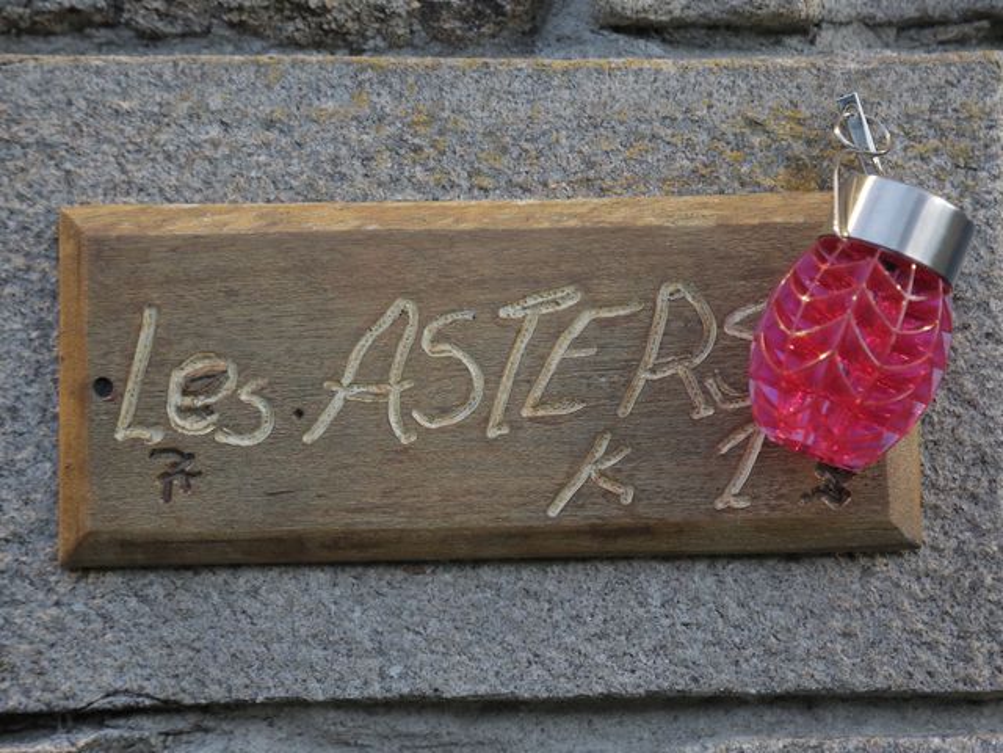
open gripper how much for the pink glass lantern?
2.1 inches

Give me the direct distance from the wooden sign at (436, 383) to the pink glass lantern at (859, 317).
5.4 inches

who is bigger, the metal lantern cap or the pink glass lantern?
the pink glass lantern

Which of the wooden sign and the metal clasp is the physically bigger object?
the wooden sign

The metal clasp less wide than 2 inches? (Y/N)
Y

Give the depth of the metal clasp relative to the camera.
21.5 inches

